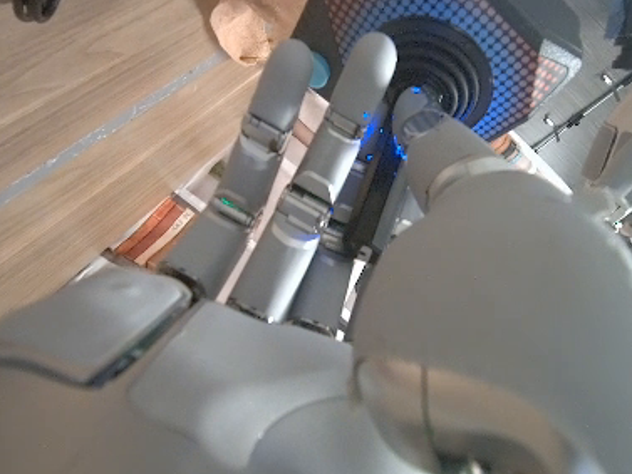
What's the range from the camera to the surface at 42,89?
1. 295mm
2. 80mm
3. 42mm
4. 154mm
1. 295mm
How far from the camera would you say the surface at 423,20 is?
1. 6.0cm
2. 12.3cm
2. 12.3cm
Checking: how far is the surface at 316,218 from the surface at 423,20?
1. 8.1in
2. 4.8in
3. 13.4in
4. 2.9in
4. 2.9in
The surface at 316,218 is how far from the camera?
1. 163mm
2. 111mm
2. 111mm
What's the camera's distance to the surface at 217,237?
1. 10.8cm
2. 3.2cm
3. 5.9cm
1. 10.8cm
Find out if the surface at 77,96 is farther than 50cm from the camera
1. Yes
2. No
2. No
